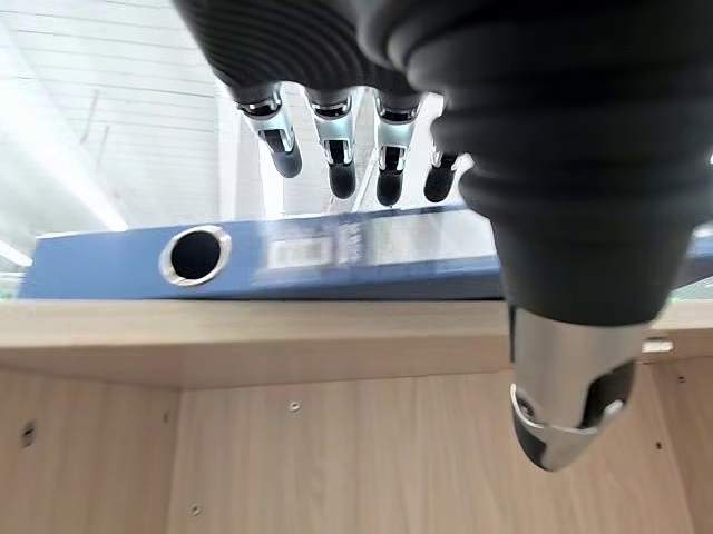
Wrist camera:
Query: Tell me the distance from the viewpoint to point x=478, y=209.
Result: 7.1 cm
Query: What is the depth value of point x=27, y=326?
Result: 14.6 cm
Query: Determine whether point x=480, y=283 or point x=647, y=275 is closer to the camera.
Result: point x=647, y=275
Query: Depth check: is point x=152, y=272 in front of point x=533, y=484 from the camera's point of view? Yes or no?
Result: yes
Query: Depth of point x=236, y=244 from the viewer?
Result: 16.4 cm
